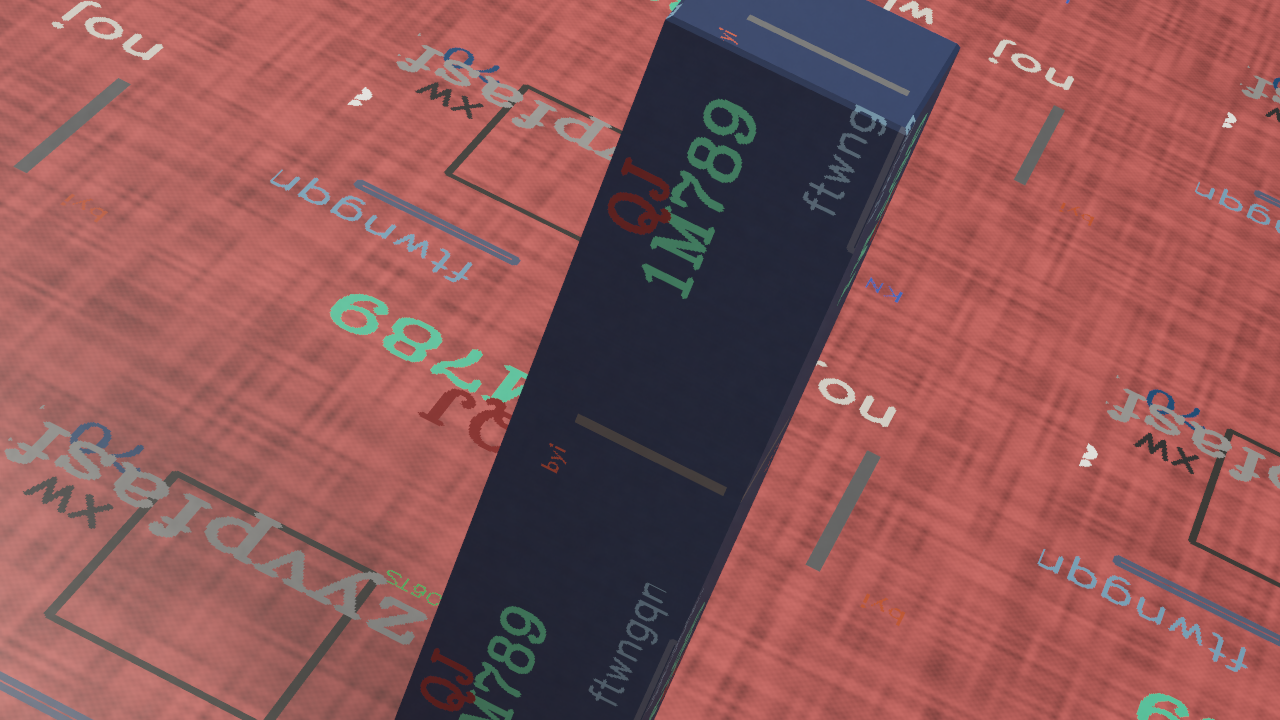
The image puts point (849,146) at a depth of 50 cm.
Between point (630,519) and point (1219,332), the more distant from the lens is point (1219,332).
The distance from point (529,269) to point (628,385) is 24 cm.
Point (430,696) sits 59 cm from the camera.
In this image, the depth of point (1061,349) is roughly 83 cm.
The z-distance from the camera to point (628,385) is 54 cm.
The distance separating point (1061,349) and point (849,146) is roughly 34 cm.
